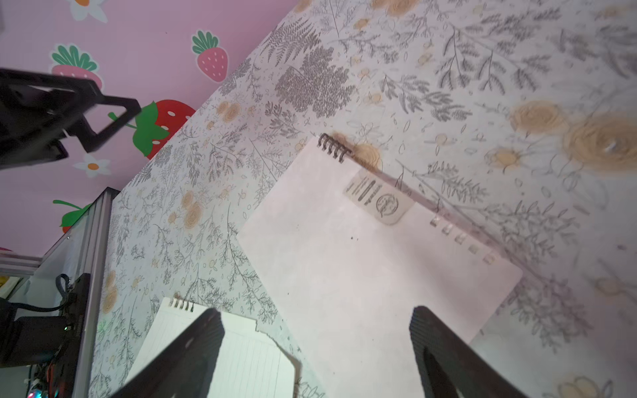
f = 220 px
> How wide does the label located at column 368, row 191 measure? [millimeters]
Roughly 32 mm.
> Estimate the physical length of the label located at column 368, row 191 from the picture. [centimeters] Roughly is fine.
Roughly 6 cm.
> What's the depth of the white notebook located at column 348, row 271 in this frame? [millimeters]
Roughly 199 mm.
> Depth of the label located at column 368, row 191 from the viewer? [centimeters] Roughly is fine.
Roughly 22 cm.
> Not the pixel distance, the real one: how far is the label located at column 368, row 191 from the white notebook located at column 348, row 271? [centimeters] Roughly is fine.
Roughly 7 cm.
